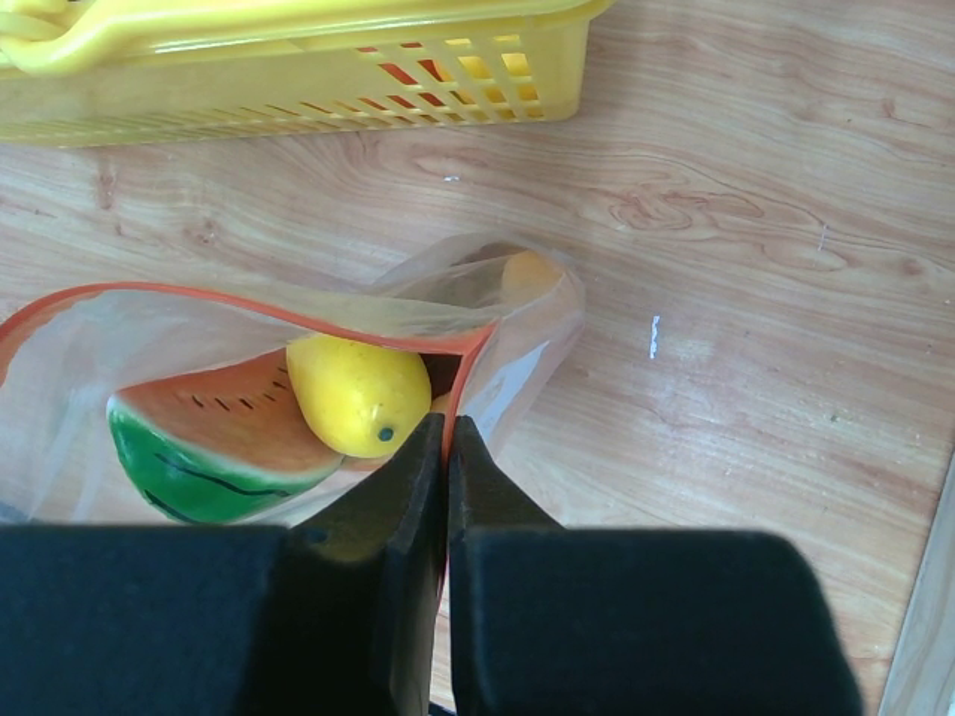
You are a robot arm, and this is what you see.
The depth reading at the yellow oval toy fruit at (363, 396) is 25.3 cm.
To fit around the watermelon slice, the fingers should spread 7.7 cm.
